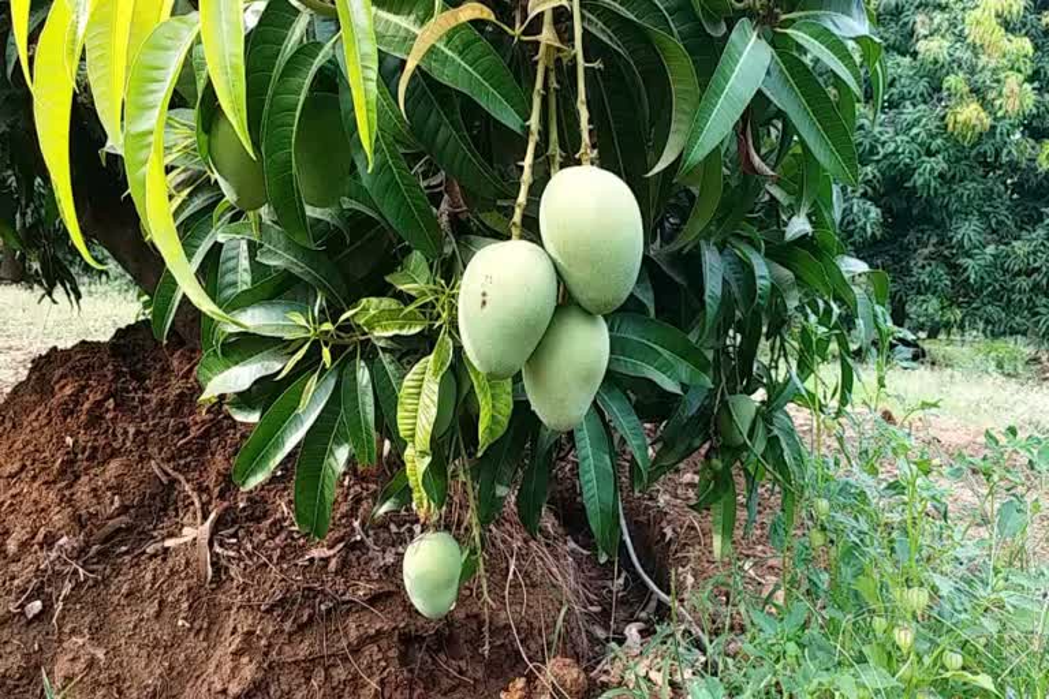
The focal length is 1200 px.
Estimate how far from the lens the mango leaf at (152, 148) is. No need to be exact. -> 79 cm
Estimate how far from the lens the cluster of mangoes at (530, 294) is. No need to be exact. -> 92 cm
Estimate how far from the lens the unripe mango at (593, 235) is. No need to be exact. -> 92 cm
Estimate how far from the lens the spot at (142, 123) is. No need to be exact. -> 80 cm
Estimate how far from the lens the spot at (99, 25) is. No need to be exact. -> 80 cm
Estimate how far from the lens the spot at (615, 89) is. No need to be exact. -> 117 cm
